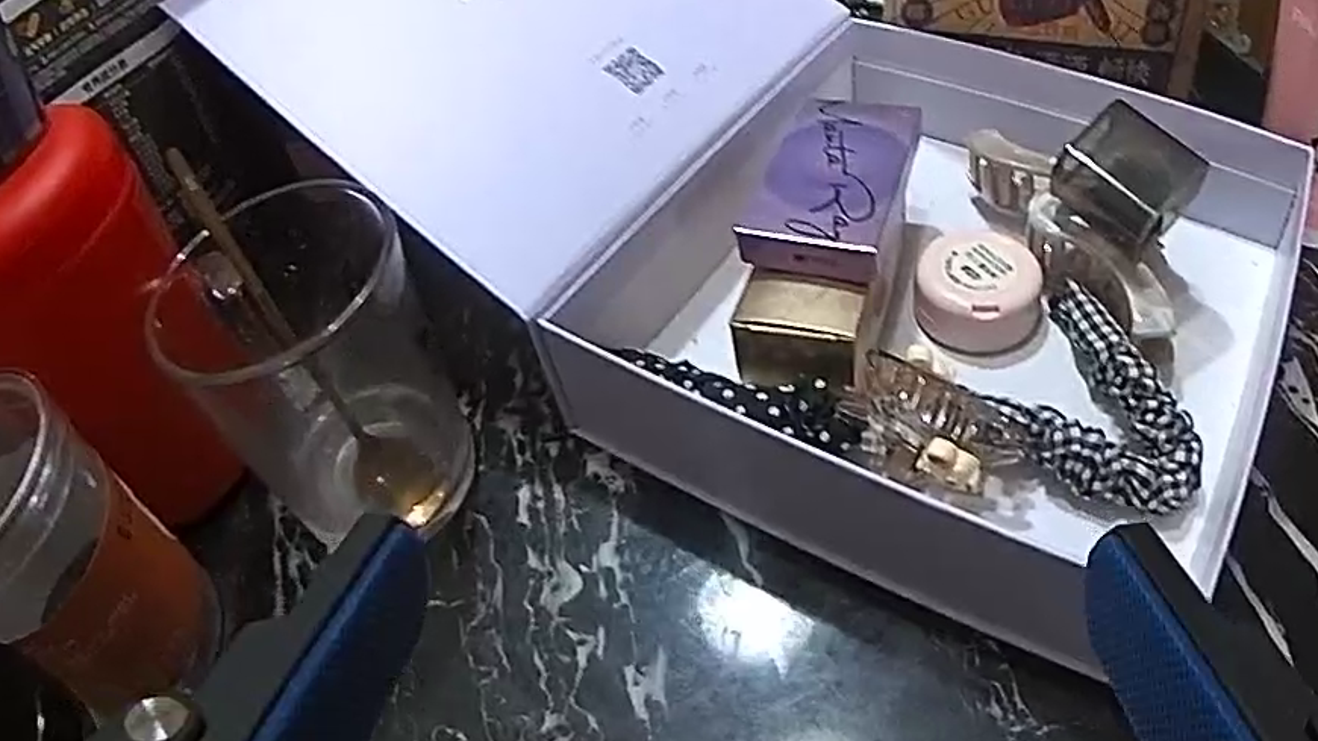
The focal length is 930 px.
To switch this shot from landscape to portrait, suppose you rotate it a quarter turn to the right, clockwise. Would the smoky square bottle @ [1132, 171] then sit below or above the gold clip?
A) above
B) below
B) below
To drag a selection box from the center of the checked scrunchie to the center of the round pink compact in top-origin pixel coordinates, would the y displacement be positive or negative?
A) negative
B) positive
A) negative
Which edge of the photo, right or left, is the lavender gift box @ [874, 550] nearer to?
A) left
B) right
B) right
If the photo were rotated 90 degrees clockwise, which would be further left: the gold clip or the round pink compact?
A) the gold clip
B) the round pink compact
A) the gold clip
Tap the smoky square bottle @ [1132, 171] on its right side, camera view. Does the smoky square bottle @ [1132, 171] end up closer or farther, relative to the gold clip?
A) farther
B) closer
B) closer
